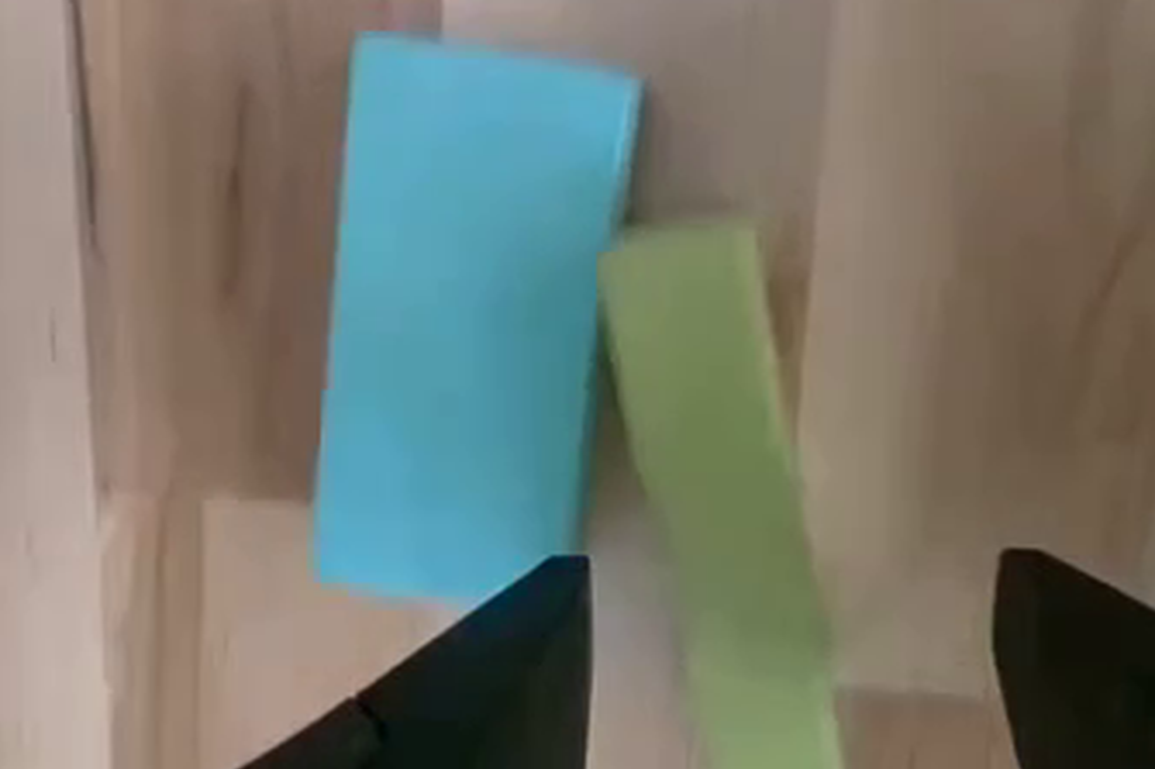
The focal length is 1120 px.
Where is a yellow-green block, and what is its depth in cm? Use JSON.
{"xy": [684, 270], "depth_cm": 10.8}
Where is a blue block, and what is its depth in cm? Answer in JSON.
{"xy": [491, 132], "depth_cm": 11.6}
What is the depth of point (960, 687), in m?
0.143
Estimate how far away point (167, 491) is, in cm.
14.1
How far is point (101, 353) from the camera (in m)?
0.137
